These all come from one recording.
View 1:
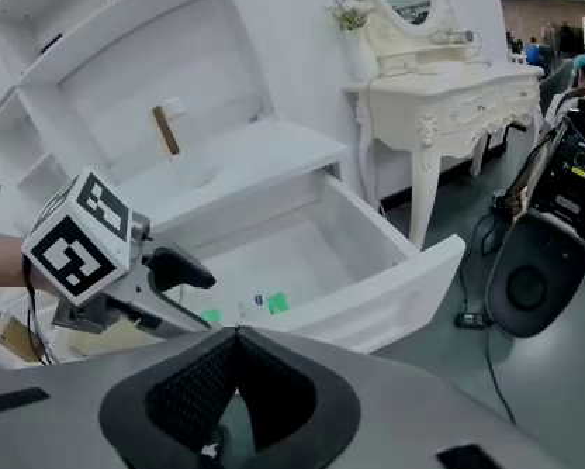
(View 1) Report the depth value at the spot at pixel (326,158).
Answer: Around 12.6 inches.
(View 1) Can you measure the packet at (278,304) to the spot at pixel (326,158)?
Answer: Around 8.9 inches.
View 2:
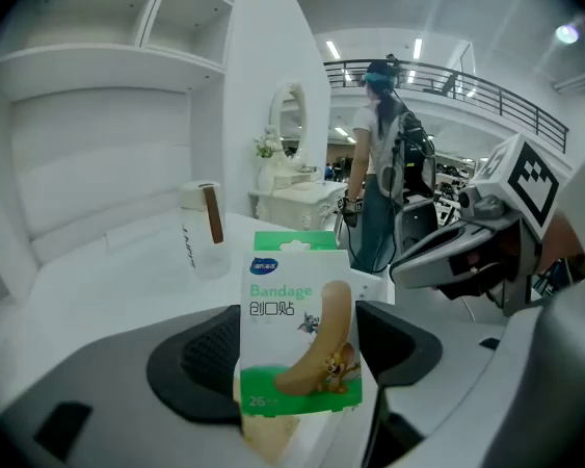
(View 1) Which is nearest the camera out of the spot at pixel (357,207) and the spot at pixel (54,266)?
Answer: The spot at pixel (54,266).
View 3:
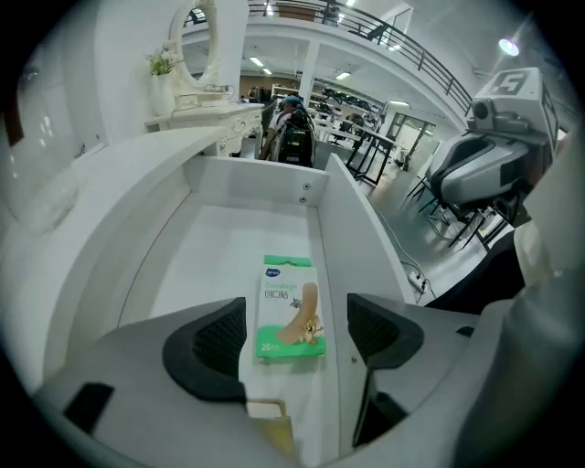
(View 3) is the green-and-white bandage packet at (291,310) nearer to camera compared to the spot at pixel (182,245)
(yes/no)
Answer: Yes.
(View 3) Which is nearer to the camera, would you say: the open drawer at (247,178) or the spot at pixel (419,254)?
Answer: The open drawer at (247,178).
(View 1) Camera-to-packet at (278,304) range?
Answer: Around 11.4 inches.
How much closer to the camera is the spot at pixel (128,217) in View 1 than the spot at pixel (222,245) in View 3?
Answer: 2.1 inches.
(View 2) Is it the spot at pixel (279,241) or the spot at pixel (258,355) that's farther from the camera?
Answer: The spot at pixel (279,241).
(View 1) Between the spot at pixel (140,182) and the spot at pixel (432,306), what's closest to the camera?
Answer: The spot at pixel (432,306).
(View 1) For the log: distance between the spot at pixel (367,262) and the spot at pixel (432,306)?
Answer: Around 4.0 inches.
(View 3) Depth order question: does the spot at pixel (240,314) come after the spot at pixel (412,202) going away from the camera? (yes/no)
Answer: No.
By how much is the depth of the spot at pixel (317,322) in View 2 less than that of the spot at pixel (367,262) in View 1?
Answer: 8.6 inches.
